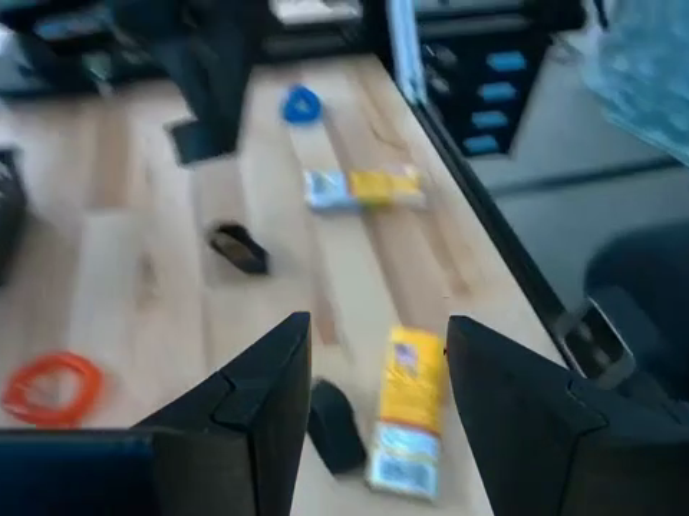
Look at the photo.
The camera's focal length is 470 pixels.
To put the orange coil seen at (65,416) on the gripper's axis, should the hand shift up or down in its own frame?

down

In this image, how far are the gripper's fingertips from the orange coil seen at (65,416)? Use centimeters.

24.5 cm

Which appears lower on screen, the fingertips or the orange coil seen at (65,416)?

the orange coil seen at (65,416)

